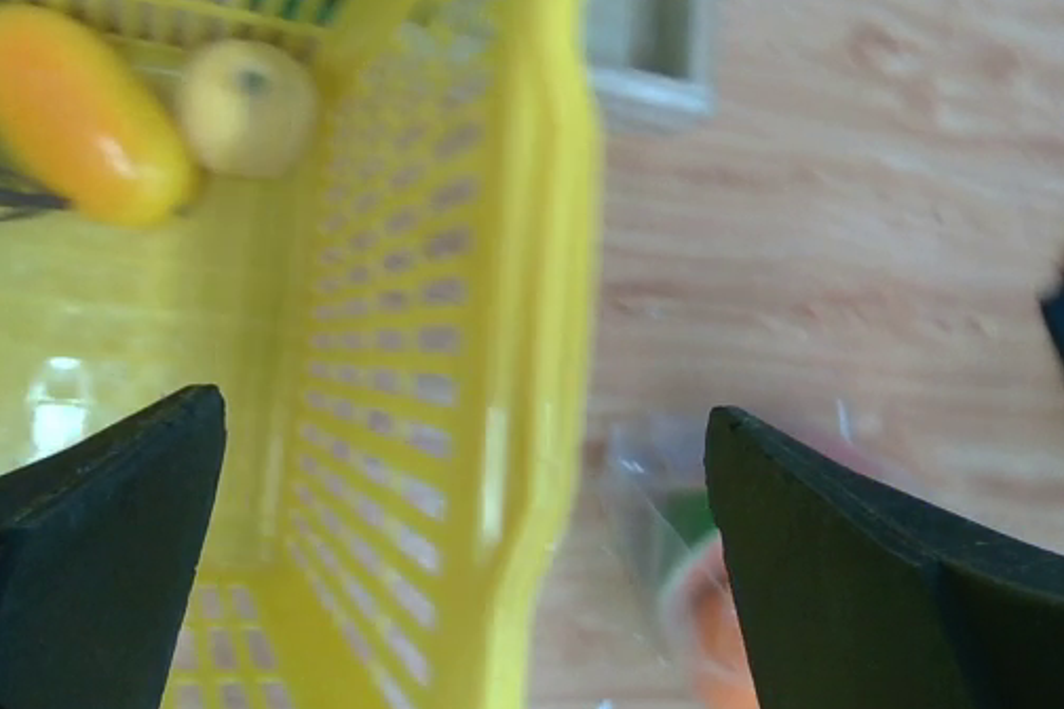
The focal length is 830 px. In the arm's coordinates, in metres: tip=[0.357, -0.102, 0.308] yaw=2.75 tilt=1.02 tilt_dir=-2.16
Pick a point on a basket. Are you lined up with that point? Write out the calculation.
Basket: at (383, 304)
Where the gripper would land, going straight down: (295, 410)
Gap right in the picture ≈ 0.019 m
Gap up in the picture ≈ 0.040 m
Picture right, in the arm's axes = (cos(yaw), sin(yaw)) = (cos(2.75), sin(2.75)) = (-0.924, 0.382)
Picture up, in the arm's axes = (-sin(yaw), cos(yaw)) = (-0.382, -0.924)
Move = gap right * picture right + gap up * picture up = 0.019 * (-0.924, 0.382) + 0.040 * (-0.382, -0.924) = (-0.033, -0.030) m
Goal = tip + move = (0.357, -0.102) + (-0.033, -0.030) = (0.324, -0.132) m
Length of the move = sqrt((-0.033)^2 + (-0.030)^2) = 0.045 m
Lined up (within 0.02 m)? 0.045 >= 0.02, so no
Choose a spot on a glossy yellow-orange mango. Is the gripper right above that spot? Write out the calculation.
Glossy yellow-orange mango: at (64, 104)
Where the gripper would land, going straight down: (295, 410)
Gap right in the picture ≈ -0.108 m
Gap up in the picture ≈ 0.125 m
Picture right, in the arm's axes = (cos(yaw), sin(yaw)) = (cos(2.75), sin(2.75)) = (-0.924, 0.382)
Picture up, in the arm's axes = (-sin(yaw), cos(yaw)) = (-0.382, -0.924)
Move = gap right * picture right + gap up * picture up = -0.108 * (-0.924, 0.382) + 0.125 * (-0.382, -0.924) = (0.052, -0.157) m
Goal = tip + move = (0.357, -0.102) + (0.052, -0.157) = (0.409, -0.259) m
Length of the move = sqrt(0.052^2 + (-0.157)^2) = 0.165 m
Lined up (within 0.02 m)? 0.165 >= 0.02, so no
